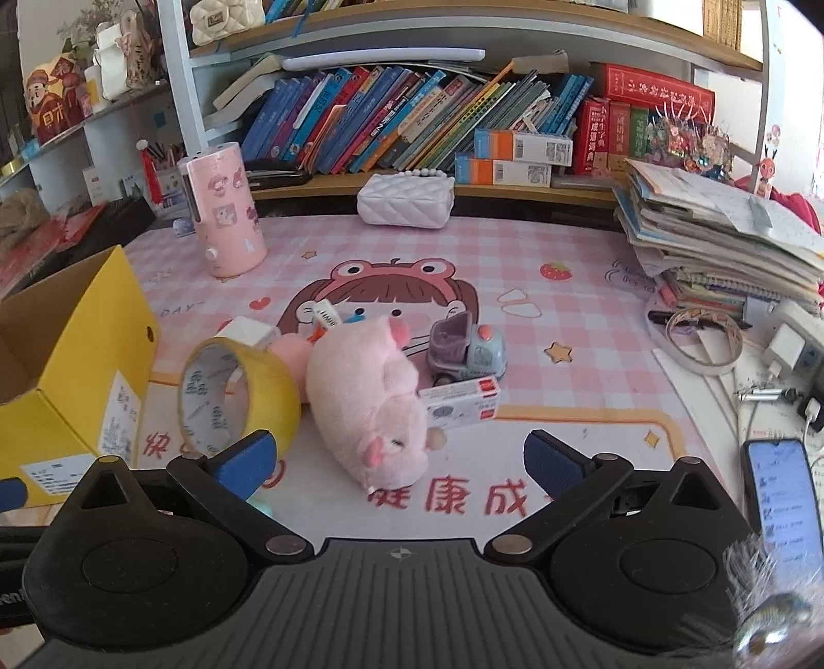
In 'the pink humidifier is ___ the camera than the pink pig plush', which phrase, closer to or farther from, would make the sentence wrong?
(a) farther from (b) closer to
b
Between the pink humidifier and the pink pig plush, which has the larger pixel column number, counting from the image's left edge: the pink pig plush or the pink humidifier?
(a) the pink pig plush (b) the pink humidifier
a
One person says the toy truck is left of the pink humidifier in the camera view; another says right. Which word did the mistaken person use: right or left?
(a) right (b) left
b
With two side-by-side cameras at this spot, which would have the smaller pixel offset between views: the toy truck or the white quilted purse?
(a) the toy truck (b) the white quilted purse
b
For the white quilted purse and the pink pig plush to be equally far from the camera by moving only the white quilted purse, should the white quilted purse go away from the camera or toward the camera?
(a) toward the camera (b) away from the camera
a
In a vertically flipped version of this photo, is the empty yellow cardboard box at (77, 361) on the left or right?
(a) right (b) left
b
